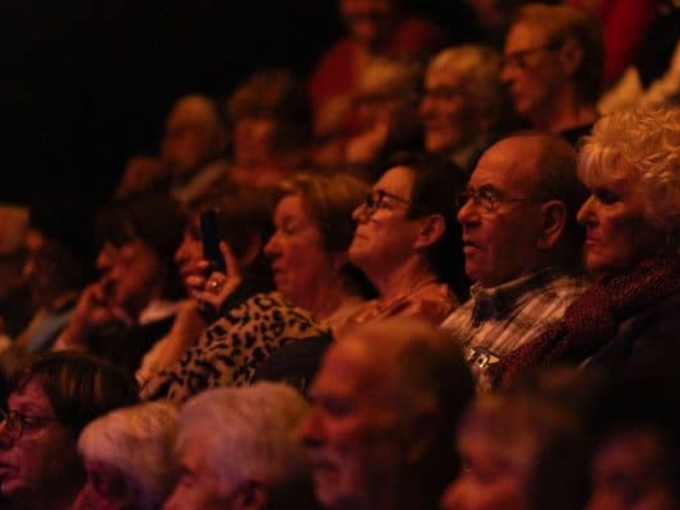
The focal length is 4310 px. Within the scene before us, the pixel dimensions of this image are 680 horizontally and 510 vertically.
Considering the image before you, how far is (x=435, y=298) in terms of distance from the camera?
11.0 metres

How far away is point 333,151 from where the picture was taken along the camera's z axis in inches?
624

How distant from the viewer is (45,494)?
999cm

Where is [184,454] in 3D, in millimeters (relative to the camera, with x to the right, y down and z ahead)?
(-309, 396, 8551)

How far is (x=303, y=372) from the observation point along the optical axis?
31.7 ft

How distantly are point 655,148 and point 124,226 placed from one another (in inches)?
155

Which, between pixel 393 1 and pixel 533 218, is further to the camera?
pixel 393 1

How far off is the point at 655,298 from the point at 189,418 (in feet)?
3.75

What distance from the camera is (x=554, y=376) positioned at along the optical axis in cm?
713

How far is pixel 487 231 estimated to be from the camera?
10176 mm

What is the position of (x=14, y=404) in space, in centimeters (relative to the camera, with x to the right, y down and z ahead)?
(-76, 35, 1007)

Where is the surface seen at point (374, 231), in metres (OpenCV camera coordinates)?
(0.09, -0.06, 11.17)

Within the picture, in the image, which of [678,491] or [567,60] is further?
[567,60]

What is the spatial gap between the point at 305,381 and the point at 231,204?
305cm

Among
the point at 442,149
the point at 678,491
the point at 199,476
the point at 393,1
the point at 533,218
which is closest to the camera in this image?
the point at 678,491

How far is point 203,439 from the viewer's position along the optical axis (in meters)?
8.47

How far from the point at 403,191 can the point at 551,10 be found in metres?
2.22

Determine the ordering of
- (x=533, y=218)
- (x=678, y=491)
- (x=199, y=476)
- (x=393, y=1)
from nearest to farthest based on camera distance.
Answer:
(x=678, y=491), (x=199, y=476), (x=533, y=218), (x=393, y=1)

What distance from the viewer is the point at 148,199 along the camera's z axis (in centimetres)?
1361

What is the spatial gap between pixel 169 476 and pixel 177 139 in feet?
25.8

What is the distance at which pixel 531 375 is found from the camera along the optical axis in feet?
24.1

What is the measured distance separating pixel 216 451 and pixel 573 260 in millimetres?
2158

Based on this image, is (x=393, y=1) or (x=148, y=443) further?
(x=393, y=1)
